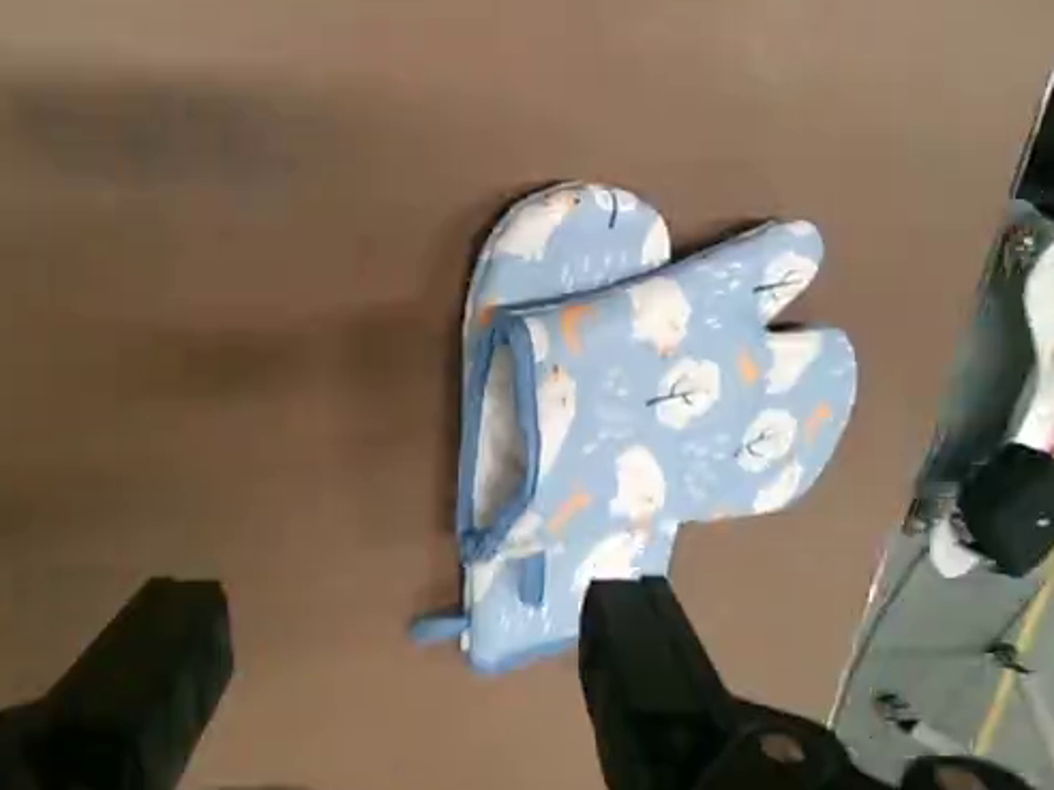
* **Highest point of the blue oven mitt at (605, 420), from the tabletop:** 5.7cm.
